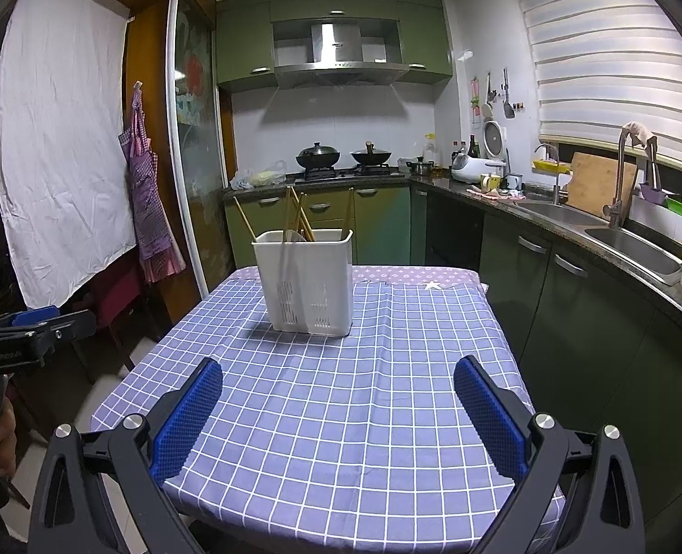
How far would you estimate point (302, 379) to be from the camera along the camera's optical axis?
1.188ft

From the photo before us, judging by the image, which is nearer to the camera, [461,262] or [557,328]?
[557,328]

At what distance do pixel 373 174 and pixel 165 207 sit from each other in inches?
54.41

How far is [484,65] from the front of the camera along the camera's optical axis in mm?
1380

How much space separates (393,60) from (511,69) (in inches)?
38.18

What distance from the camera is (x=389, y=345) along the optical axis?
0.416 m

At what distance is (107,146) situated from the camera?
0.881m

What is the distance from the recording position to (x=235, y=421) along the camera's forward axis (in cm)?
29.6

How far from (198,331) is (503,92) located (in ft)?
6.595

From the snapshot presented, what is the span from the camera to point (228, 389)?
347 mm

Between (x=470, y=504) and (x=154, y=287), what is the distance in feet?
5.761

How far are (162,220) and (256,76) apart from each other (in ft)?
4.018

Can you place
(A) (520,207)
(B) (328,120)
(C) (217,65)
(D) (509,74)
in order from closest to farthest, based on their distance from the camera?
1. (A) (520,207)
2. (D) (509,74)
3. (C) (217,65)
4. (B) (328,120)

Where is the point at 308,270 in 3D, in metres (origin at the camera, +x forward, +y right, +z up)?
(0.402, -0.046, 0.009)

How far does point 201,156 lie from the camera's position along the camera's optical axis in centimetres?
145.1

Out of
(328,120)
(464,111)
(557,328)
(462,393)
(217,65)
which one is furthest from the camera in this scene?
(328,120)

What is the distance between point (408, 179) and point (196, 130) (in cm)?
139.3

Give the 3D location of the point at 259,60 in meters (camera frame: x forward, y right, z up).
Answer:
(1.503, -0.551, 1.514)

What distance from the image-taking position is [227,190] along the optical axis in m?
1.851

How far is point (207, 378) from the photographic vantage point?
9.3 cm

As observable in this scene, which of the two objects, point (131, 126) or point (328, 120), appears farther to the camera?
point (328, 120)

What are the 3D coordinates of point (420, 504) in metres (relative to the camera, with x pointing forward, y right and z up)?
(0.193, 0.075, -0.208)

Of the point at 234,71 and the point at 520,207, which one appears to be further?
the point at 234,71
